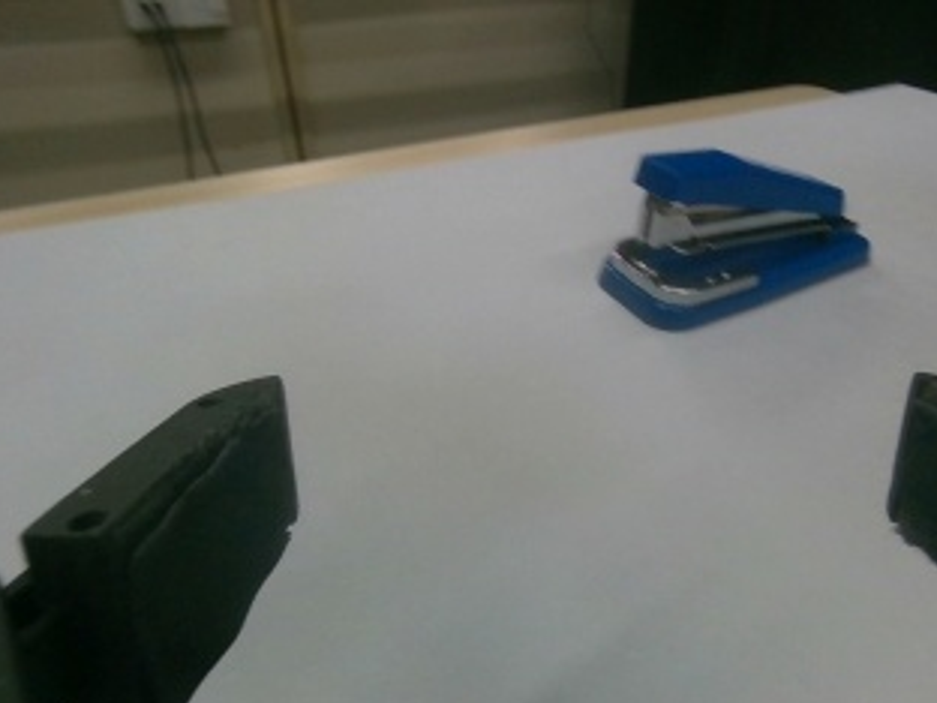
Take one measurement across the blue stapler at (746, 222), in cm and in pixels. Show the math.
Actual span ≈ 6.5 cm
Endpoints: (718, 316), (763, 167)
Apparent span = √((763 - 718)² + (316 - 167)²) = 156 px
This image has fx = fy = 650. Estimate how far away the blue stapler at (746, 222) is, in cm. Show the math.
Depth = focal length × actual span / apparent span = 650 × 6.5 / 156 = 27.1 cm
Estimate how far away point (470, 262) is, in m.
0.313
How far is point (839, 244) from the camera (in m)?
0.312
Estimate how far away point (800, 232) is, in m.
0.300
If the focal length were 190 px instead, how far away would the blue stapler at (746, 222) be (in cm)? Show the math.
Depth = focal length × actual span / apparent span = 190 × 6.5 / 156 = 7.9 cm
